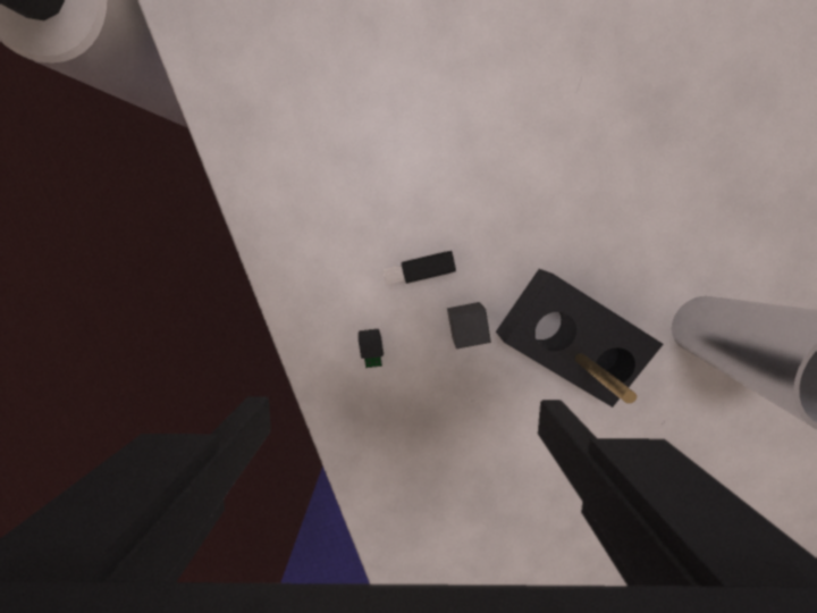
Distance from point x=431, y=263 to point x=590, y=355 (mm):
140
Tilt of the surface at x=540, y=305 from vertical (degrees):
90
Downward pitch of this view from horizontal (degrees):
77
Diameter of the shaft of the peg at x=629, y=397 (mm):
8
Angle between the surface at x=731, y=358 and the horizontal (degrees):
84
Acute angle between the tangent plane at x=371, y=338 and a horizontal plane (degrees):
2
